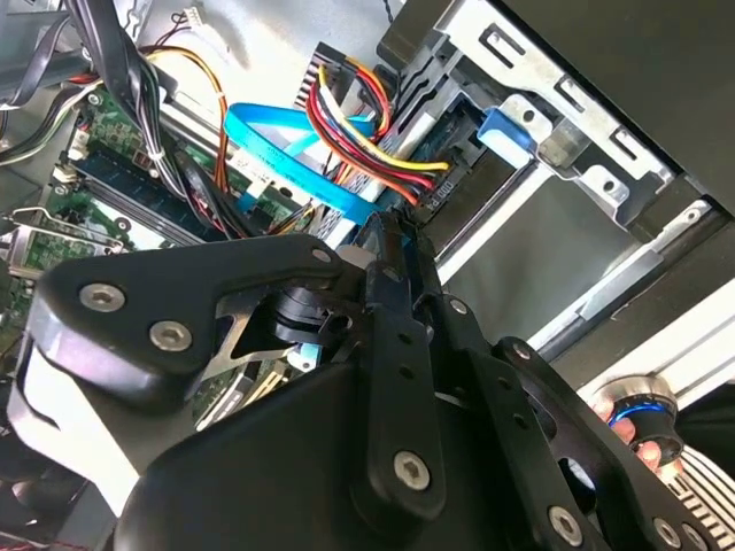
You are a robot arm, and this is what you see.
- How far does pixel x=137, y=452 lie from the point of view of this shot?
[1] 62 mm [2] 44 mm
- [1] 62 mm
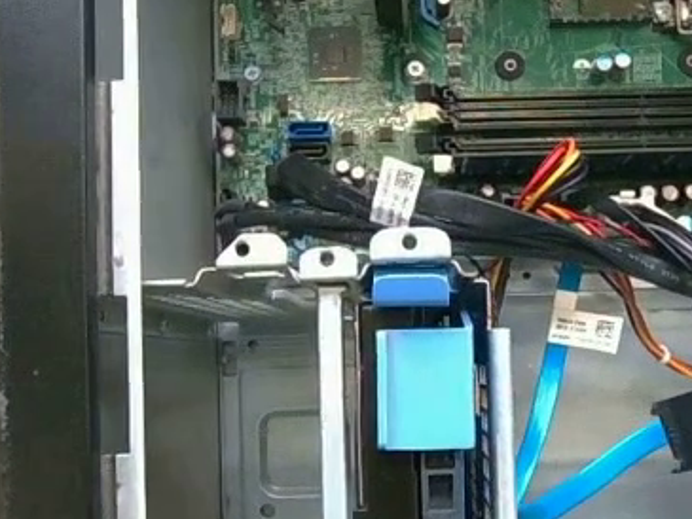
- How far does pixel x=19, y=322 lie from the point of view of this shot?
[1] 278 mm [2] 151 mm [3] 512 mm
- [2] 151 mm
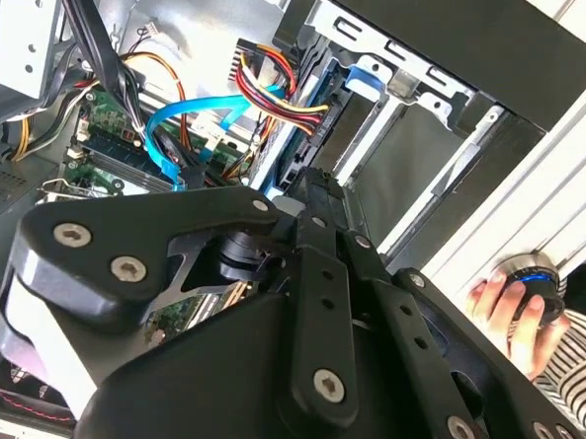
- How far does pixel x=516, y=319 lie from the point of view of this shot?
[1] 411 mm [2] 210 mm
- [1] 411 mm
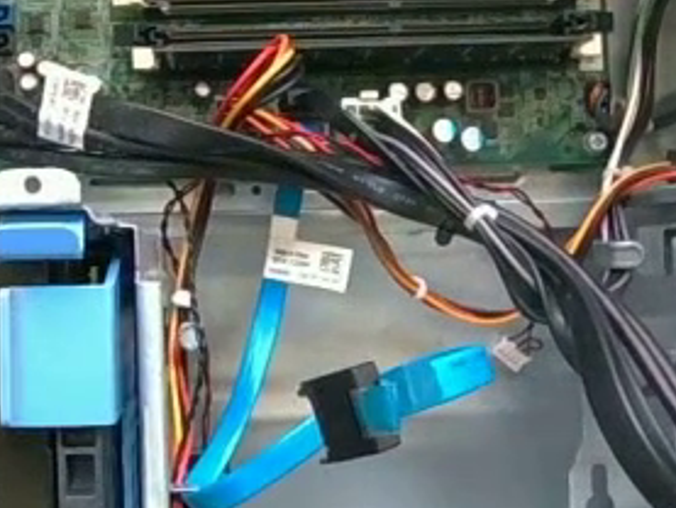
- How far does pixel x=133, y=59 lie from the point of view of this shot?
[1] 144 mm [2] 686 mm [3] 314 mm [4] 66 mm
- [3] 314 mm
